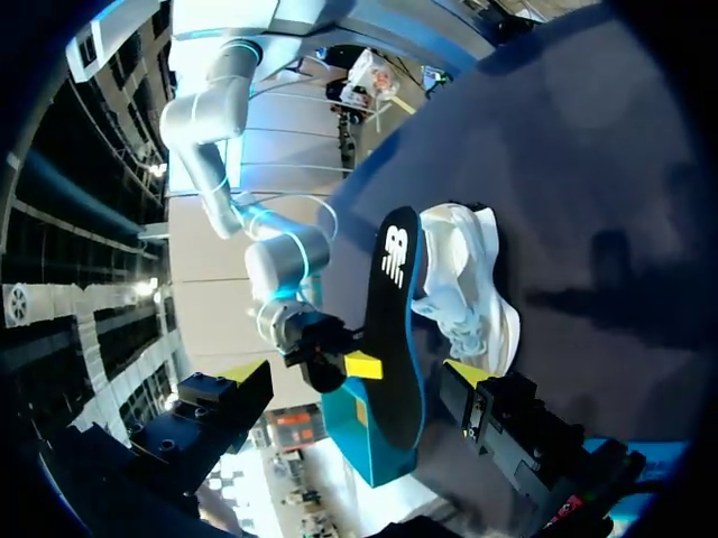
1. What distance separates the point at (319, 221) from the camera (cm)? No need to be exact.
108 centimeters.
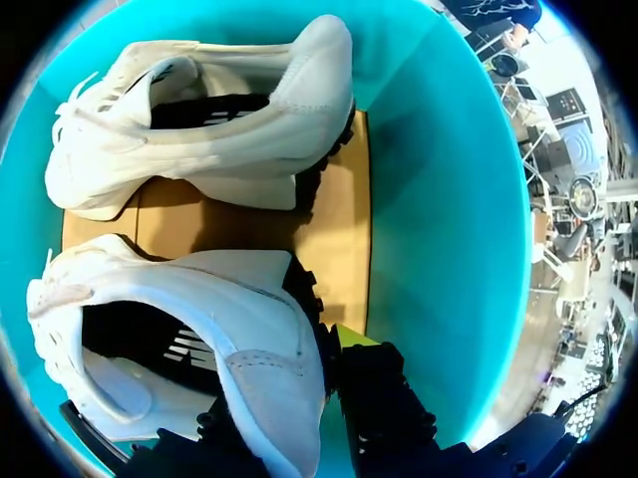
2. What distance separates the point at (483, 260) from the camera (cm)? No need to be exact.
7 centimeters.
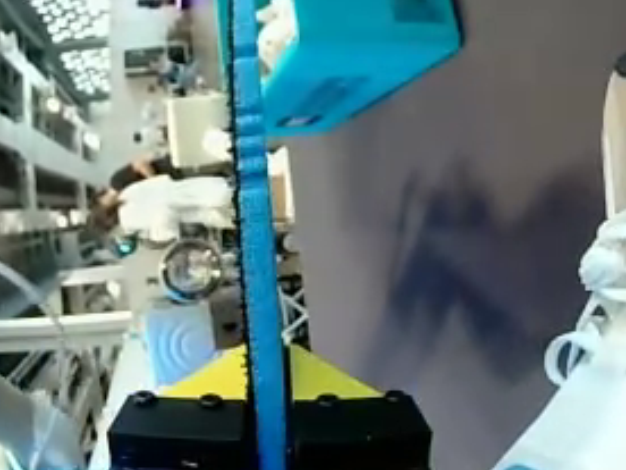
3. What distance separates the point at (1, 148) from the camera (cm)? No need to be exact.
702 centimeters.
